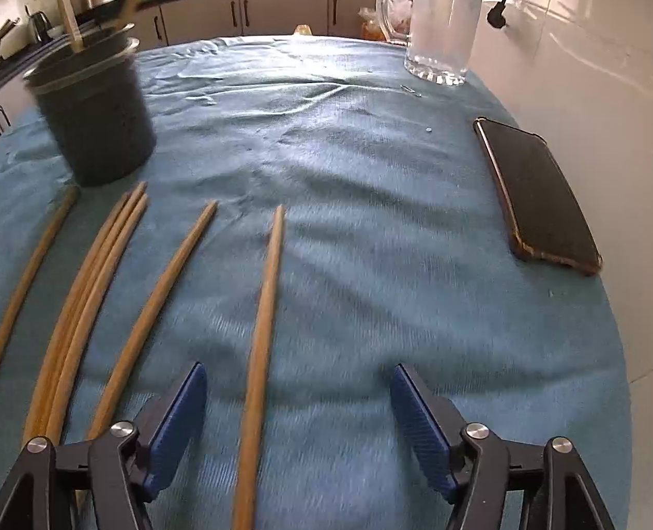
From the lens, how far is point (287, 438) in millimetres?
104

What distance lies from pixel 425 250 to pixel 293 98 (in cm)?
18.5

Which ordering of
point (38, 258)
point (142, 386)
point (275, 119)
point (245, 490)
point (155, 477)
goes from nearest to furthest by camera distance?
point (155, 477)
point (245, 490)
point (142, 386)
point (38, 258)
point (275, 119)

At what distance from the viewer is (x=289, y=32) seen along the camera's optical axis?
1.08 meters

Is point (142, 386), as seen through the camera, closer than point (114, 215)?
Yes

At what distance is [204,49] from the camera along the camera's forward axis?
36.2 centimetres

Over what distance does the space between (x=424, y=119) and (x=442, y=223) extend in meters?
0.13

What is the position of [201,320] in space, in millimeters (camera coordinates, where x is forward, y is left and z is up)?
(130, 54, -24)

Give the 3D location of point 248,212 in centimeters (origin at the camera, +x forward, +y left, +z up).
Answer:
(16.9, 4.2, 2.9)

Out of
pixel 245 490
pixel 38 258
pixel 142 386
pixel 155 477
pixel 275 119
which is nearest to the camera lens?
pixel 155 477

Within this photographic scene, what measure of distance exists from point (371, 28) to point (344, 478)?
1235 mm

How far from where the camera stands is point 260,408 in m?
0.11

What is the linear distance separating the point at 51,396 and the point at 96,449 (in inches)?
3.01

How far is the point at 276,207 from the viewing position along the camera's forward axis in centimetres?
17.1

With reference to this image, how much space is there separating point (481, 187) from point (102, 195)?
0.26 m

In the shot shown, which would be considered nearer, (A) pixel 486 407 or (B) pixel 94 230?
(A) pixel 486 407

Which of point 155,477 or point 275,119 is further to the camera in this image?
point 275,119

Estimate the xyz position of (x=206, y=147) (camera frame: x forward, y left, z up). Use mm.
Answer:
(205, 84, 86)

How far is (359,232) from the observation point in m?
0.17

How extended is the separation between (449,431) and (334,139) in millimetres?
196

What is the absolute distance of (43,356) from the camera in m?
0.11

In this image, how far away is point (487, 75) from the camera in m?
0.50

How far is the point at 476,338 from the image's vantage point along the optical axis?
133 mm
